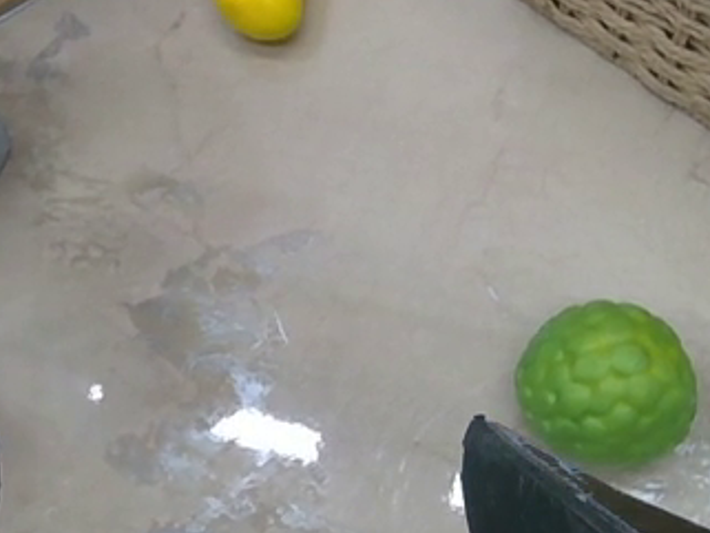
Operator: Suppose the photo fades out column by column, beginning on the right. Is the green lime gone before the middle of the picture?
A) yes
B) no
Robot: A
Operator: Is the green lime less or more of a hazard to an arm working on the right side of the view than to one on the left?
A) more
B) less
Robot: A
